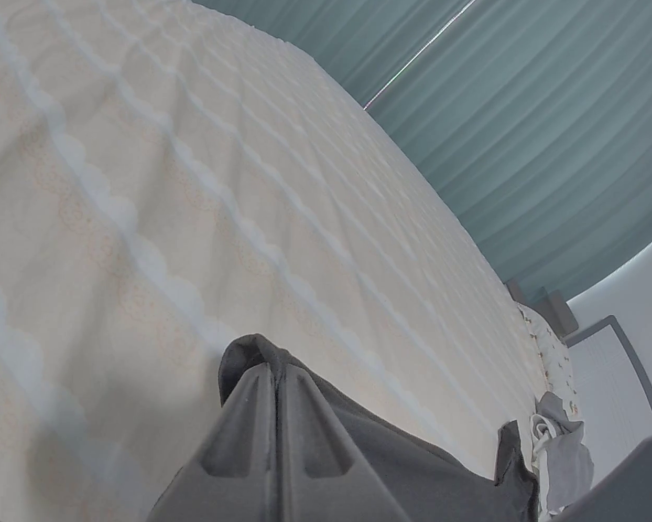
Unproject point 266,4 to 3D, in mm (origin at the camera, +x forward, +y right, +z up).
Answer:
(1097, -269, 1416)

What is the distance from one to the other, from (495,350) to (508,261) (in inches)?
48.92

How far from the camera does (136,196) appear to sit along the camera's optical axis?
129 millimetres

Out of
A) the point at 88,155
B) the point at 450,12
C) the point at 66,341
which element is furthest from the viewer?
the point at 450,12

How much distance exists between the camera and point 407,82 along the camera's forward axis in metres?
1.182

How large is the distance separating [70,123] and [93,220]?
8.0cm

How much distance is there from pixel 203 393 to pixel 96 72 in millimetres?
256

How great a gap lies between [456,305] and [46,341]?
1.687ft

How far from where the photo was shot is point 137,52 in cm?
19.2

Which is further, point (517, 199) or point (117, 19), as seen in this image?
point (517, 199)

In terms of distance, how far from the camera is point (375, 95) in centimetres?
125.6

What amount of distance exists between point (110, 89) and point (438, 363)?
0.421m

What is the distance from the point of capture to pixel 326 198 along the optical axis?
30.3 cm

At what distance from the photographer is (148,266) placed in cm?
12.0

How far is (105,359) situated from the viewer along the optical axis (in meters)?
0.088

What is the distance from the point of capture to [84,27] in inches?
5.82

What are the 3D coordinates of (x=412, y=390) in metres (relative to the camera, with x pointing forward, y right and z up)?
(0.241, 0.082, -0.118)

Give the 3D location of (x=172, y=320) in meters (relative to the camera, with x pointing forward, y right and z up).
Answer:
(0.119, -0.074, -0.031)

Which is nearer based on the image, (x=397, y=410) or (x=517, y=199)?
(x=397, y=410)

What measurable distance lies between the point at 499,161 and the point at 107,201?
1.614 m

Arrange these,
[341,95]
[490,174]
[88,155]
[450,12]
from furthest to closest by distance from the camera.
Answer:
[490,174] > [450,12] > [341,95] > [88,155]

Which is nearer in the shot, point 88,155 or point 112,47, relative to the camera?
point 88,155

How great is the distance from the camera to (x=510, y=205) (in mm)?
1362
